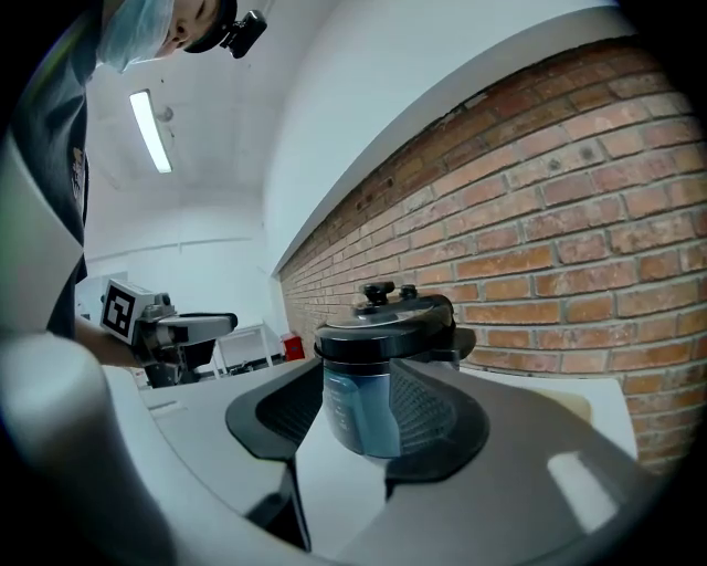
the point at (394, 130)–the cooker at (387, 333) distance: 50 cm
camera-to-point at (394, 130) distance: 36 cm
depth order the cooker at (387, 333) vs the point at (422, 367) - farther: the cooker at (387, 333)
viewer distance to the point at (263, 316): 245 cm
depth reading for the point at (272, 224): 182 cm
